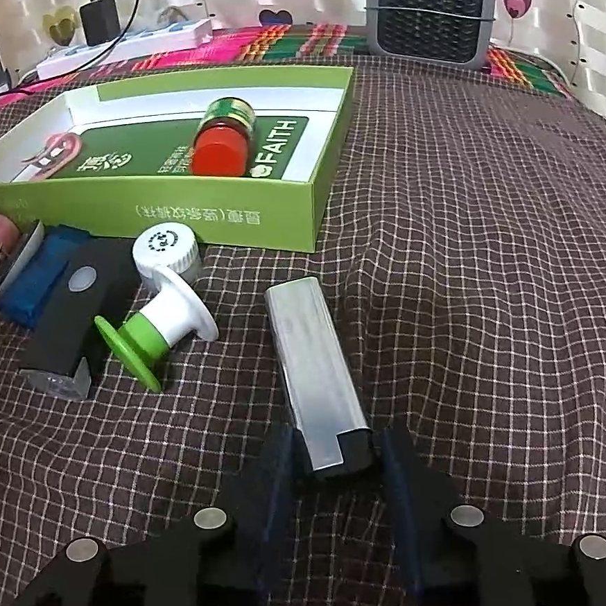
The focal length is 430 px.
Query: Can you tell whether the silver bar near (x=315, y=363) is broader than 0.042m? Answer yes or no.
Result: no
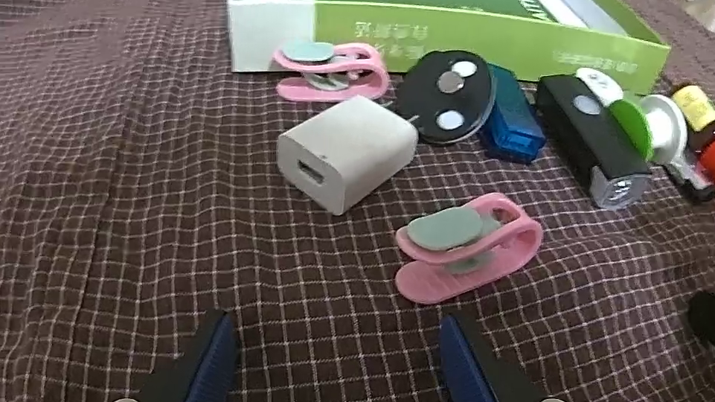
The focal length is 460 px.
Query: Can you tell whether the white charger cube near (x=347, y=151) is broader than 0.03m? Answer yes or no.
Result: yes
